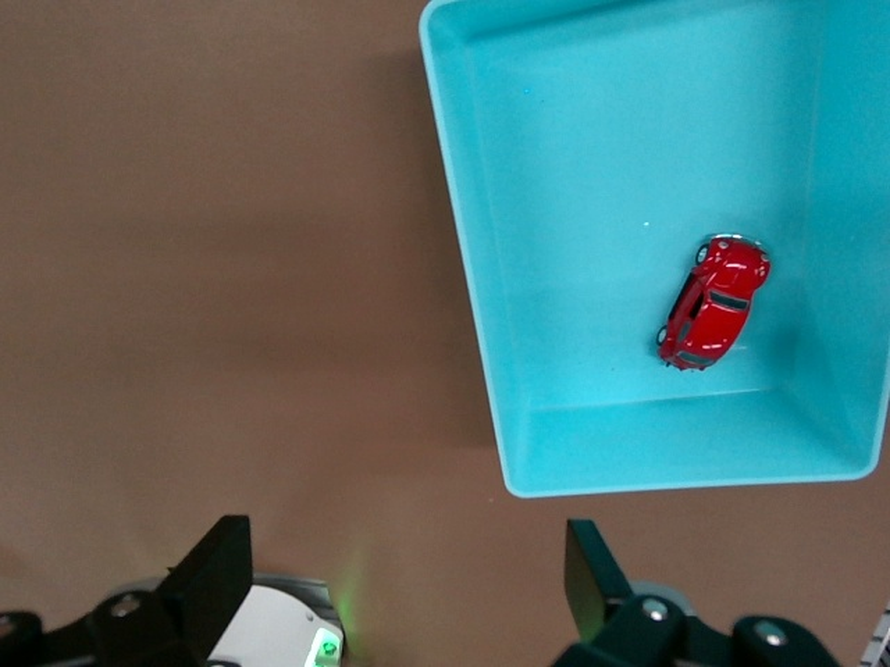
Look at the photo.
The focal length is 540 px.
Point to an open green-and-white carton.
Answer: I can't spot any open green-and-white carton.
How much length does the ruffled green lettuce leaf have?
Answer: I can't answer that: there isn't a ruffled green lettuce leaf in the photo.
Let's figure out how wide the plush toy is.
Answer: There isn't a plush toy in this view.
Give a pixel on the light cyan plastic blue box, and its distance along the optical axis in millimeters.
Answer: 474,252, 336 millimetres
